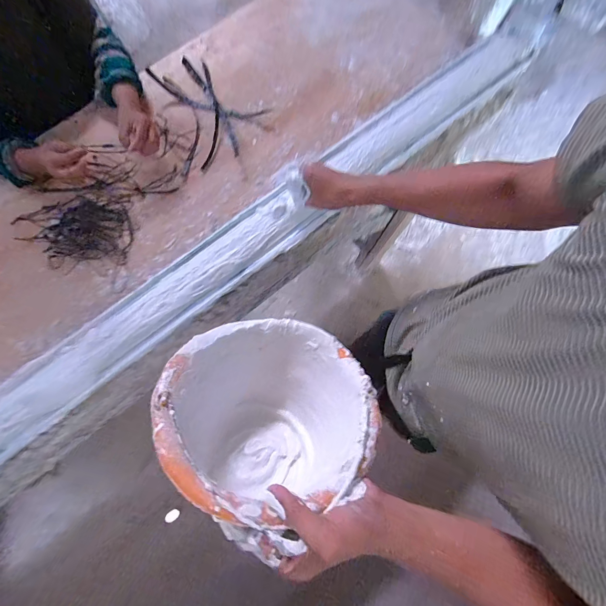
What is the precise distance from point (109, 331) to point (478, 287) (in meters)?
0.62

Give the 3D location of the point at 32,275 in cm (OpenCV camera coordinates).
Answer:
(-55.6, -5.6, 67.9)

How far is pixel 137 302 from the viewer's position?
0.61 meters

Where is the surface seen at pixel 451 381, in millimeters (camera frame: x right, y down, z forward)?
(165, 88, 367)

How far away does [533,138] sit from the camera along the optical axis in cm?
161.6

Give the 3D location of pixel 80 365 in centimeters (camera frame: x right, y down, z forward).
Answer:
(-40.1, 11.2, 59.5)

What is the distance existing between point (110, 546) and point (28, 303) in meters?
1.34

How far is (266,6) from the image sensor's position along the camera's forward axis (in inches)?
31.81

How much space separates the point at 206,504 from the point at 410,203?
455 millimetres

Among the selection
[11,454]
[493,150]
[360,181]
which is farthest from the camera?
[493,150]

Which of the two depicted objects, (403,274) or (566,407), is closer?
(566,407)

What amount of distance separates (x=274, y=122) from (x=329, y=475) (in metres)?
0.72

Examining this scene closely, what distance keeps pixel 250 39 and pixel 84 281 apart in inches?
26.82

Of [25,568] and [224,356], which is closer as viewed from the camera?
[224,356]

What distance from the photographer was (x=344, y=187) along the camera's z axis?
53.8 centimetres

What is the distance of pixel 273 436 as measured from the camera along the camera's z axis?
0.50m

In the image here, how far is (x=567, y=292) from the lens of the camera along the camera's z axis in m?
0.23

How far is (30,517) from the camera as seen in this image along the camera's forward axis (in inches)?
52.10

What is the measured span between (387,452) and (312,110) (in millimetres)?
829

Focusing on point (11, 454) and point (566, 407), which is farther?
point (11, 454)

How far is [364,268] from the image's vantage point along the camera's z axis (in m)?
1.53

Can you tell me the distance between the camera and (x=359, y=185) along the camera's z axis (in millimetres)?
527

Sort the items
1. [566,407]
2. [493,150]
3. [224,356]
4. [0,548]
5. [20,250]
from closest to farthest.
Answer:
1. [566,407]
2. [224,356]
3. [20,250]
4. [0,548]
5. [493,150]
